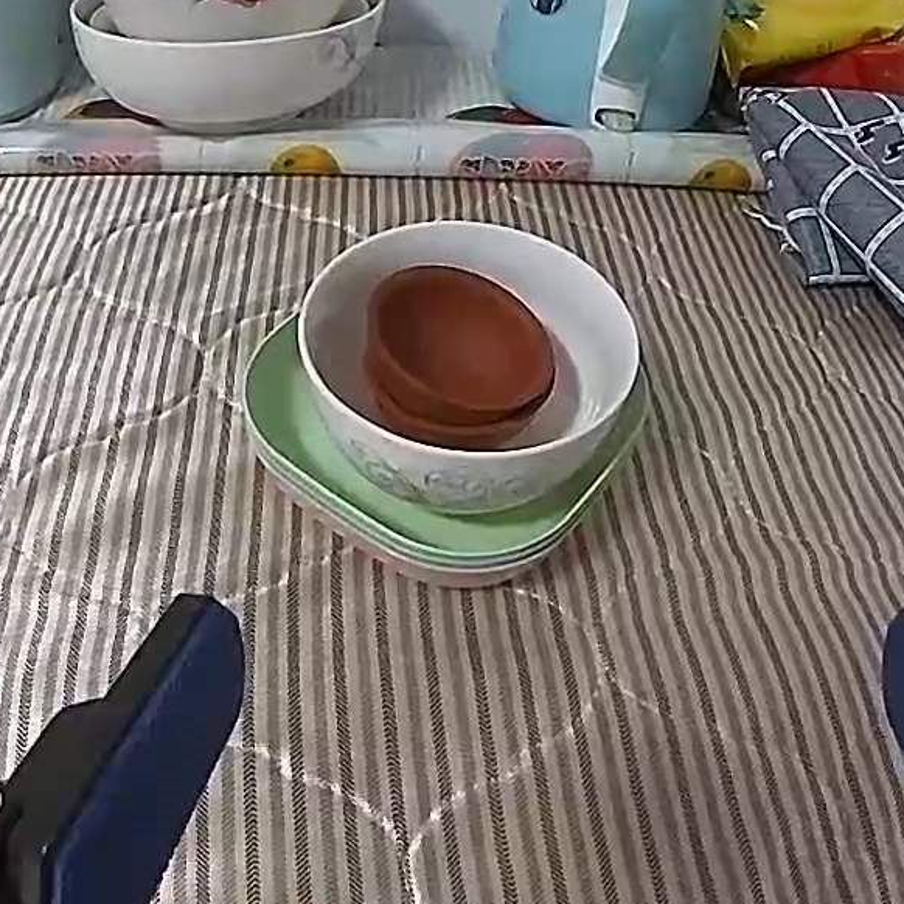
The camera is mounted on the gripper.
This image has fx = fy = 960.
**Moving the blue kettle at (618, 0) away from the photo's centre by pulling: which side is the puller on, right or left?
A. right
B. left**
A

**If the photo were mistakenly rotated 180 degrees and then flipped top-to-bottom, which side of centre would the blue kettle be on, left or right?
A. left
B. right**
A

